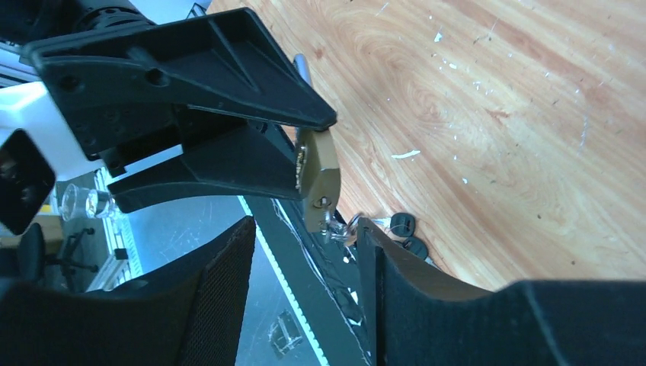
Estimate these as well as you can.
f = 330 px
distance from camera to point 283,164	8.4 in.
greater camera distance (point 365,101, point 407,309)	Point 365,101.
3D dist point 217,231 to point 561,87	19.9 in.
lens-to-point 561,87 distance	11.4 in.
